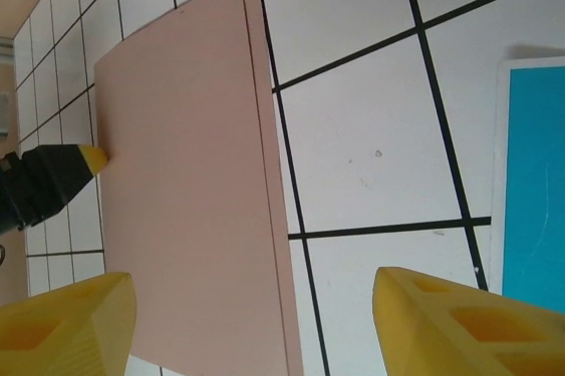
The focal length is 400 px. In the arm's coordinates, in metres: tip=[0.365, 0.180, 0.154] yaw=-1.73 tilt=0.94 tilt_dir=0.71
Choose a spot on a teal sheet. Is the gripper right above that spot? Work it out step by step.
Teal sheet: at (535, 191)
Going straight down, the gripper lands at: (461, 229)
Error right in the image ≈ 0.031 m
Error up in the image ≈ 0.018 m
Image right, in the arm's axes = (cos(yaw), sin(yaw)) = (cos(-1.73), sin(-1.73)) = (-0.159, -0.987)
Image up, in the arm's axes = (-sin(yaw), cos(yaw)) = (0.987, -0.159)
Move = error right × image right + error up × image up = 0.031 × (-0.159, -0.987) + 0.018 × (0.987, -0.159) = (0.013, -0.033) m
Goal = tip + move = (0.365, 0.180) + (0.013, -0.033) = (0.378, 0.147) m
Length of the move = √(0.013² + (-0.033)²) = 0.035 m
Lined up (within 0.02 m)? 0.035 ≥ 0.02, so no
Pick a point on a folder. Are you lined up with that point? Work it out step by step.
Folder: at (189, 180)
Going straight down, the gripper lands at: (461, 229)
Error right in the image ≈ -0.215 m
Error up in the image ≈ 0.024 m
Image right, in the arm's axes = (cos(yaw), sin(yaw)) = (cos(-1.73), sin(-1.73)) = (-0.159, -0.987)
Image up, in the arm's axes = (-sin(yaw), cos(yaw)) = (0.987, -0.159)
Move = error right × image right + error up × image up = -0.215 × (-0.159, -0.987) + 0.024 × (0.987, -0.159) = (0.058, 0.208) m
Goal = tip + move = (0.365, 0.180) + (0.058, 0.208) = (0.423, 0.388) m
Length of the move = √(0.058² + 0.208²) = 0.216 m
Lined up (within 0.02 m)? 0.216 ≥ 0.02, so no
